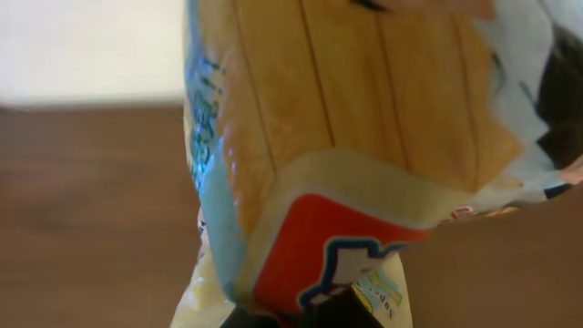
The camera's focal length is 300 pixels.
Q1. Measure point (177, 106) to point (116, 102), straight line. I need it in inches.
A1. 2.2 in

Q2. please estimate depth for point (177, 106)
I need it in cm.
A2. 28.2 cm

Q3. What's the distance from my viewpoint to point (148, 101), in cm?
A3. 28.0 cm

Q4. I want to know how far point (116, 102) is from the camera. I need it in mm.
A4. 275 mm

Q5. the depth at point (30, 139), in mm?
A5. 251 mm

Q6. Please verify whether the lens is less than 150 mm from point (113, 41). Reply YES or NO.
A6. NO

